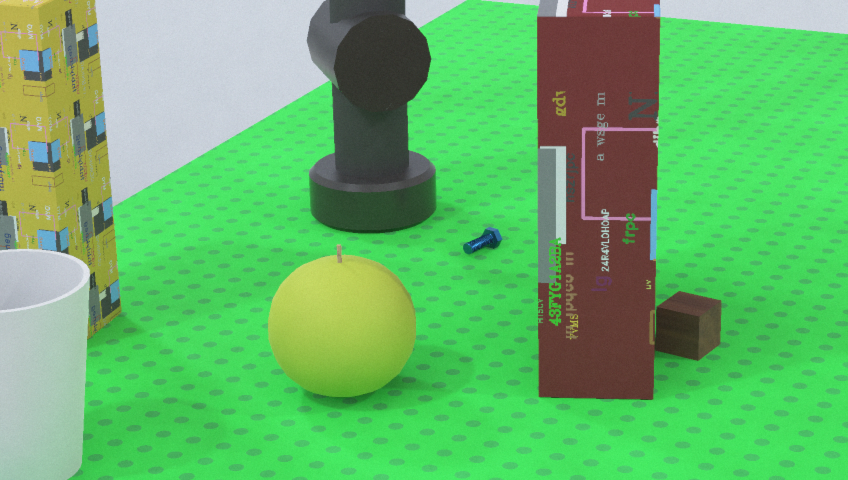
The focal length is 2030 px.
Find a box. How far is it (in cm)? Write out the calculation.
Position in the image: (597, 197)
Opposite edges: (538, 200), (656, 200)
Size in pixels = 656 − 538 = 118 px
Actual size ≈ 6.2 cm
Depth = focal length × actual size ÷ size in pixels = 2030 × 6.2 ÷ 118 = 106.7 cm
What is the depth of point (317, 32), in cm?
136.3
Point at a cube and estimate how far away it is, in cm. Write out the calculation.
Position in the image: (688, 325)
Opposite edges: (687, 357), (689, 293)
Size in pixels = √((689 − 687)² + (357 − 293)²) = 64 px
Actual size ≈ 3.9 cm
Depth = focal length × actual size ÷ size in pixels = 2030 × 3.9 ÷ 64 = 123.7 cm
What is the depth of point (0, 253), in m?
1.061
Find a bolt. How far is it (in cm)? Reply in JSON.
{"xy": [484, 241], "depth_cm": 132.8}
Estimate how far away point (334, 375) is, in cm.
109.7
